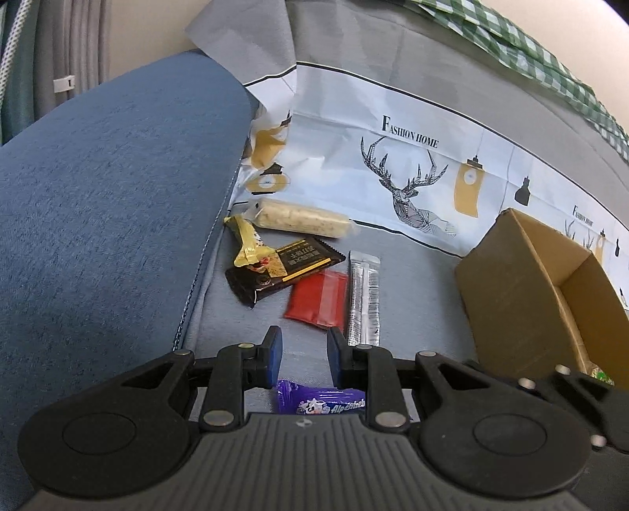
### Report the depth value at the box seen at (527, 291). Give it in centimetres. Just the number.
24.8

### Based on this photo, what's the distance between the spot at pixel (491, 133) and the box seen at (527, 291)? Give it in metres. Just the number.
0.393

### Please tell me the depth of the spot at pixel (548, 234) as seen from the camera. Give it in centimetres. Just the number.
32.2

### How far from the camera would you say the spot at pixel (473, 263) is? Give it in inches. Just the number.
13.9

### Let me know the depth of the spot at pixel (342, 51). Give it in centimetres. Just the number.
38.5

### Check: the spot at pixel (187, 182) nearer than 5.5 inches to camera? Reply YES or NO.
NO.

